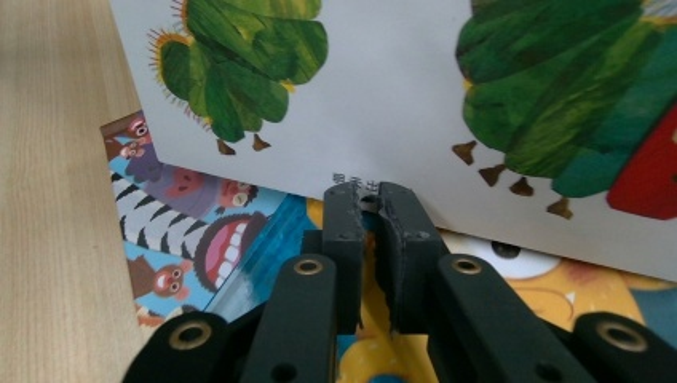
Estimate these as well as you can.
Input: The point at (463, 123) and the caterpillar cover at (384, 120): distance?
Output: I get 1.9 cm.
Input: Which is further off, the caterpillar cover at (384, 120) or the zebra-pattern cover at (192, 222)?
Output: Farther: the zebra-pattern cover
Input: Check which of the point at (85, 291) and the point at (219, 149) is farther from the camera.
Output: The point at (85, 291), by depth.
